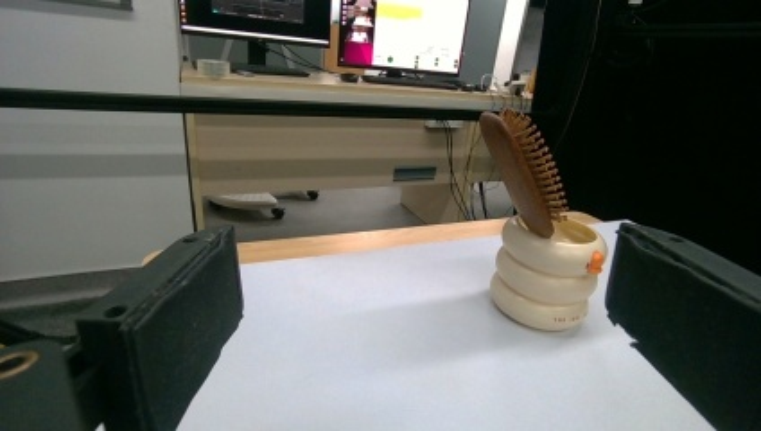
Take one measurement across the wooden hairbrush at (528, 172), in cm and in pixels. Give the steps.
True span ≈ 11.8 cm
Edges: (502, 112), (554, 229)
Apparent span = √((554 - 502)² + (229 - 112)²) = 128 px
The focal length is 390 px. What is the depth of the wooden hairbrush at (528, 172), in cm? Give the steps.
Distance = focal length × true span / apparent span = 390 × 11.8 / 128 = 36.0 cm
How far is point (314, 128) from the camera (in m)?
1.490
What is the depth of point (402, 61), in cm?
185.3
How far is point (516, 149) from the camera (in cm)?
32.8
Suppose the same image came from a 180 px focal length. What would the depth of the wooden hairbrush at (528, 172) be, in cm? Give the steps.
Distance = focal length × true span / apparent span = 180 × 11.8 / 128 = 16.6 cm
